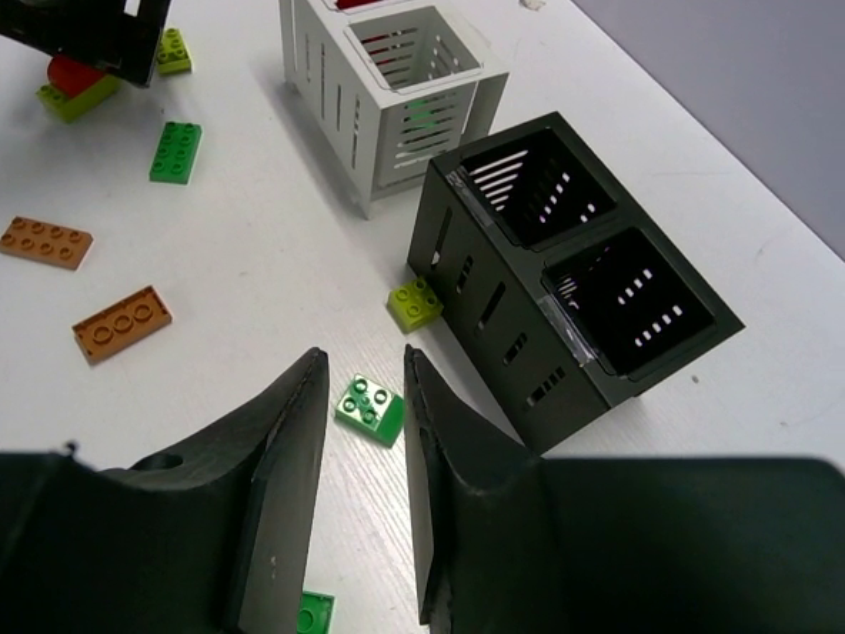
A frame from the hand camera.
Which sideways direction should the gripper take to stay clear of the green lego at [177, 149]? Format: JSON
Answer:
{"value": "right"}
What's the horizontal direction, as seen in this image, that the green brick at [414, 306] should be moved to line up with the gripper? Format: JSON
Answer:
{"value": "left"}
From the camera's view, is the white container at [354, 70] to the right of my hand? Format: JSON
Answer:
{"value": false}
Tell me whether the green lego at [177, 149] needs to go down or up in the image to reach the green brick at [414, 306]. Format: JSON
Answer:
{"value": "down"}
